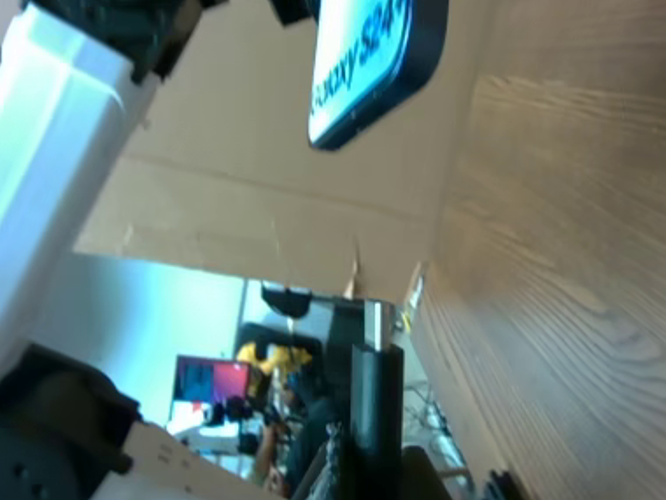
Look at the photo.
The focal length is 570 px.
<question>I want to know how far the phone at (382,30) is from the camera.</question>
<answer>109 millimetres</answer>
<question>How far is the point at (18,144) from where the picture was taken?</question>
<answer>261 millimetres</answer>
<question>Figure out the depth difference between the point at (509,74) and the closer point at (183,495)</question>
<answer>364 millimetres</answer>
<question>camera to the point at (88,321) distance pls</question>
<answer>3495 millimetres</answer>
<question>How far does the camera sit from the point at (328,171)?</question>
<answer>777 millimetres</answer>
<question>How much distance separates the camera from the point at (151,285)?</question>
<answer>3470 millimetres</answer>
